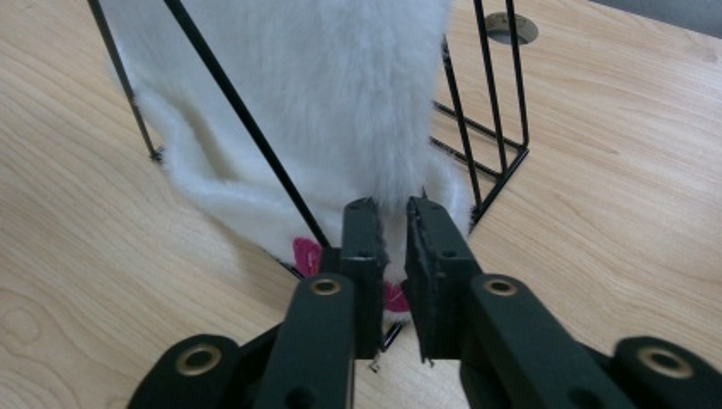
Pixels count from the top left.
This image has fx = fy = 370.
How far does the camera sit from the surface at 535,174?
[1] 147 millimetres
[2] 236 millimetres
2

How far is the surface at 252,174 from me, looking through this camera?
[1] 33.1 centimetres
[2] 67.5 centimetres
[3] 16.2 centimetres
3

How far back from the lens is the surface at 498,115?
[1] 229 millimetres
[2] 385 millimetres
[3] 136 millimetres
1

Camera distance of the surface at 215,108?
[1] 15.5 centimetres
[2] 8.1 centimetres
1

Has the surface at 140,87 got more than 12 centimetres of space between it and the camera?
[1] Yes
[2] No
1

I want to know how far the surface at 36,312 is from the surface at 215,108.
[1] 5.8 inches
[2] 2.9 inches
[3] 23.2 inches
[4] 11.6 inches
1

